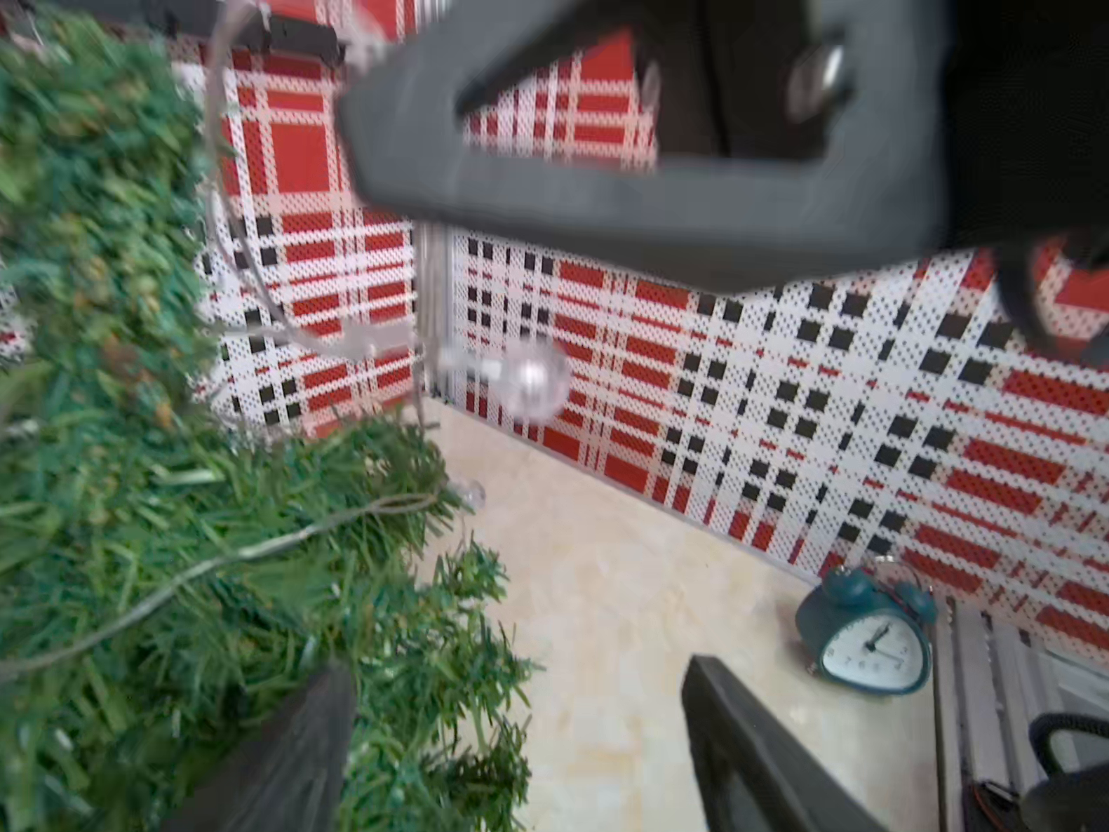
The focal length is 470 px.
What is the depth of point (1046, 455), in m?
0.428
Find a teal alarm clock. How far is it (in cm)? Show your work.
Position in the image: (861, 621)
Endpoints: (851, 686), (879, 583)
Apparent size = √((879 − 851)² + (686 − 583)²) = 107 px
Real size ≈ 8.9 cm
Distance = focal length × real size / apparent size = 470 × 8.9 / 107 = 39.1 cm
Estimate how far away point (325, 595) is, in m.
0.146
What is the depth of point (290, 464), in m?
0.158
